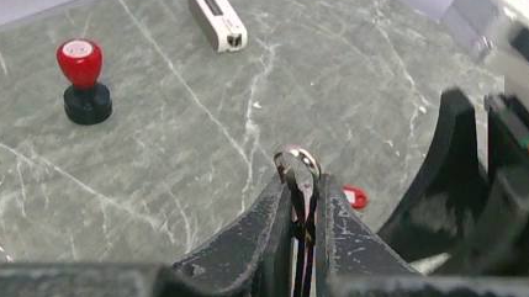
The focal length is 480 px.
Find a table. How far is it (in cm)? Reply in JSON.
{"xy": [183, 137], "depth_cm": 46.4}
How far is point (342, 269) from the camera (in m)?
0.078
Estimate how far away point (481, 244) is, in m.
0.208
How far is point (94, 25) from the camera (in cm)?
55.1
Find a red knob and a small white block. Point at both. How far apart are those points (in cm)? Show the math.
Red knob: pixel (82, 75), depth ~ 41.5 cm
Small white block: pixel (217, 17), depth ~ 56.3 cm
Gap across the image ~ 11.8 cm
Depth gap = 56.3 - 41.5 = 14.8 cm
Straight-line distance = sqrt(gap across the image**2 + depth gap**2) = sqrt(11.8**2 + 14.8**2) = 18.9 cm
